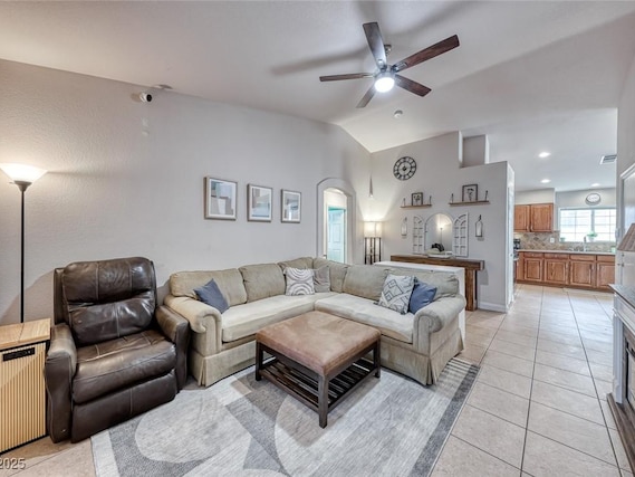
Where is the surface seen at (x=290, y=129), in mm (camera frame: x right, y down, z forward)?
(-425, -1744, 4168)

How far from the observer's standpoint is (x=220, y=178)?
3.39 metres

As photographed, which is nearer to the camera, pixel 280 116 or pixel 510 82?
pixel 510 82

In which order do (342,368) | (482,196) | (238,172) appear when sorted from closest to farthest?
(342,368)
(238,172)
(482,196)

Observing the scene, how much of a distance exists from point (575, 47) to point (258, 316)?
4.19 meters

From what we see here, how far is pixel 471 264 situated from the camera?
14.5 ft

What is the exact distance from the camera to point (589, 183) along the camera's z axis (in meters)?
6.36

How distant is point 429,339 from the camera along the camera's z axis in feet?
7.40

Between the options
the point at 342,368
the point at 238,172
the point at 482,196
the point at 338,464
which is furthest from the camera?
the point at 482,196

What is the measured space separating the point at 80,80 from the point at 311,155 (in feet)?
9.63

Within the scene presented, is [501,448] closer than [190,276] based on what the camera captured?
Yes

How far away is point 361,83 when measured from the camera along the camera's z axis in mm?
3264

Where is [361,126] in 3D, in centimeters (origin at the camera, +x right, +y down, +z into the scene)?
(82, -209, 489)

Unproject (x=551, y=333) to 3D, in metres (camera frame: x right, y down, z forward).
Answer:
(3.16, 1.28, 3.49)

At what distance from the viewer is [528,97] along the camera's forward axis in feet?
11.3

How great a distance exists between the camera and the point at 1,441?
1611 mm

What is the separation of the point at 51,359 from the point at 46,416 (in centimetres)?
50

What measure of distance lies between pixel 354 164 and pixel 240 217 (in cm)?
285

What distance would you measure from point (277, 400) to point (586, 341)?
3840mm

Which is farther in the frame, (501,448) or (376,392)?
(376,392)

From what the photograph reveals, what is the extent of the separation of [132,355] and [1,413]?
690mm

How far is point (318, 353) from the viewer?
6.36 ft

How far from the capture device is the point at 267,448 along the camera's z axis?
5.45 feet
